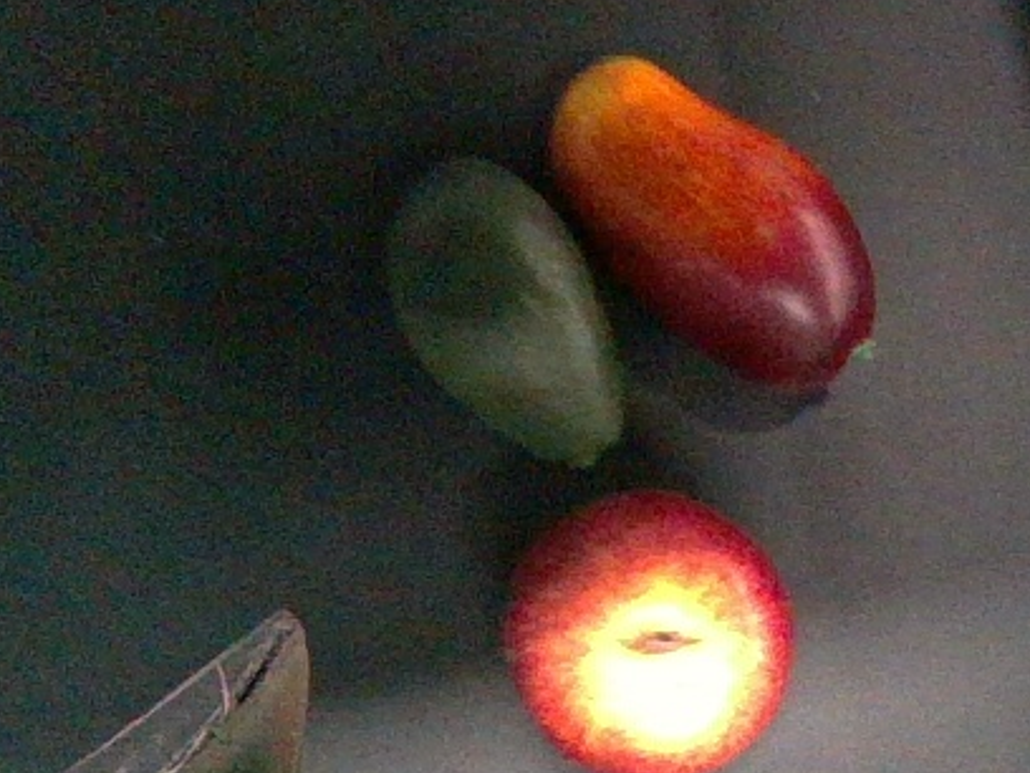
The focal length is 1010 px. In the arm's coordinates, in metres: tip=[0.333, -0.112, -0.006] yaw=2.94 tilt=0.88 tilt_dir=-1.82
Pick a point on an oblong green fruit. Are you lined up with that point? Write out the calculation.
Oblong green fruit: at (503, 309)
Going straight down, the gripper lands at: (627, 742)
Error right in the picture ≈ -0.038 m
Error up in the picture ≈ 0.121 m
Picture right, in the arm's axes = (cos(yaw), sin(yaw)) = (cos(2.94), sin(2.94)) = (-0.980, 0.200)
Picture up, in the arm's axes = (-sin(yaw), cos(yaw)) = (-0.200, -0.980)
Move = error right * picture right + error up * picture up = -0.038 * (-0.980, 0.200) + 0.121 * (-0.200, -0.980) = (0.013, -0.126) m
Goal = tip + move = (0.333, -0.112) + (0.013, -0.126) = (0.346, -0.238) m
Distance to move = sqrt(0.013^2 + (-0.126)^2) = 0.127 m
Lined up (within 0.02 m)? 0.127 >= 0.02, so no
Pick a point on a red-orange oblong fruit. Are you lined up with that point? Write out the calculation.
Red-orange oblong fruit: at (713, 221)
Going straight down, the gripper lands at: (627, 742)
Error right in the picture ≈ 0.024 m
Error up in the picture ≈ 0.149 m
Picture right, in the arm's axes = (cos(yaw), sin(yaw)) = (cos(2.94), sin(2.94)) = (-0.980, 0.200)
Picture up, in the arm's axes = (-sin(yaw), cos(yaw)) = (-0.200, -0.980)
Move = error right * picture right + error up * picture up = 0.024 * (-0.980, 0.200) + 0.149 * (-0.200, -0.980) = (-0.053, -0.141) m
Goal = tip + move = (0.333, -0.112) + (-0.053, -0.141) = (0.280, -0.253) m
Distance to move = sqrt((-0.053)^2 + (-0.141)^2) = 0.151 m
Lined up (within 0.02 m)? 0.151 >= 0.02, so no
